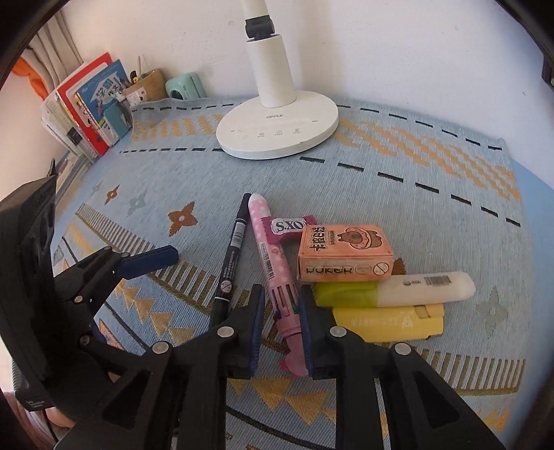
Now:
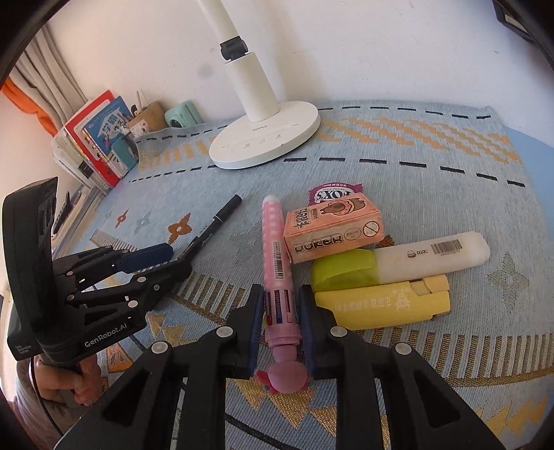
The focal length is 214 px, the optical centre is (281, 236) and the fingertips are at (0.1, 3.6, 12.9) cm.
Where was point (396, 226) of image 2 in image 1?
[408, 249]
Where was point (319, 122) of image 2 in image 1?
[337, 121]
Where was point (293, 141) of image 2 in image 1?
[312, 139]
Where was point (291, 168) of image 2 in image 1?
[308, 169]
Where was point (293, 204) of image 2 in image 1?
[310, 211]
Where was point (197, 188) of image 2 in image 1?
[200, 172]
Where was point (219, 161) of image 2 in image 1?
[228, 147]
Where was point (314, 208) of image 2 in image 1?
[332, 230]
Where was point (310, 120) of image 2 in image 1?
[330, 119]
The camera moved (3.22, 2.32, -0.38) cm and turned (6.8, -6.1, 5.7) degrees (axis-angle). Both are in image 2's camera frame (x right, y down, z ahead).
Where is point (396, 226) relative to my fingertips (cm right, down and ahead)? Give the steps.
In image 1: (408, 249)
Lens distortion: too large to triangulate
Estimated depth ~ 13.4 cm
Right of the camera ~ 8.0 cm
Down from the camera ~ -0.7 cm
From the fingertips = (right, down, depth) - fingertips = (8.0, -0.7, 13.4) - (0.1, 3.6, 12.9) = (7.9, -4.3, 0.5) cm
Is that point where the fingertips would close? no
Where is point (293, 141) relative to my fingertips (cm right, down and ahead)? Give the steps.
In image 1: (312, 139)
Lens distortion: small
Without the rotation = (312, 139) rotated by (-6.8, 6.1, -5.7) degrees = (325, 163)
Parallax in x = 325 - 293 = 32 px
Pixels from centre = 325 - 281 = 44 px
Depth = (focal length * move right - pixels from centre * move ahead) / parallax = (214 * 3.22 - 44 * (-0.38)) / 32 = (689.08 - (-16.72)) / 32 = 705.8 / 32 = 22.1 cm
Right of the camera ~ 1.3 cm
Down from the camera ~ -10.7 cm
From the fingertips = (right, down, depth) - fingertips = (1.3, -10.7, 22.1) - (0.1, 3.6, 12.9) = (1.2, -14.3, 9.2) cm
Is that point where the fingertips would close? no
